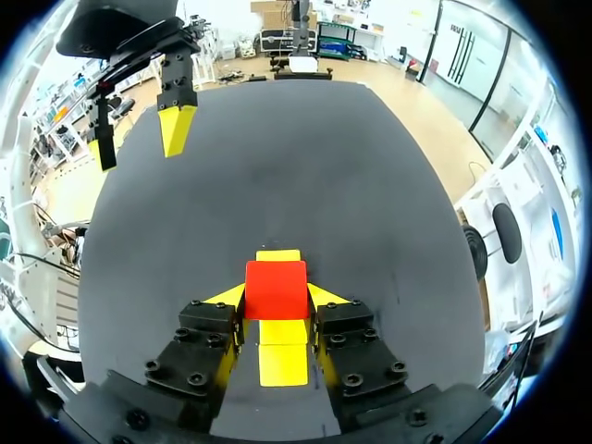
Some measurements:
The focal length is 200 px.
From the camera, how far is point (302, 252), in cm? I'd estimate 22.2 cm.
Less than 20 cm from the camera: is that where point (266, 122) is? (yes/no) No
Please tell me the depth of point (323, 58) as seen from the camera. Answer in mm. Close to 2663 mm.
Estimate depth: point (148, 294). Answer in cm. Point (148, 294) sits about 19.1 cm away.
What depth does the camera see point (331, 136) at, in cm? About 31.9 cm.
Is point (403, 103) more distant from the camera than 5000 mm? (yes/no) No
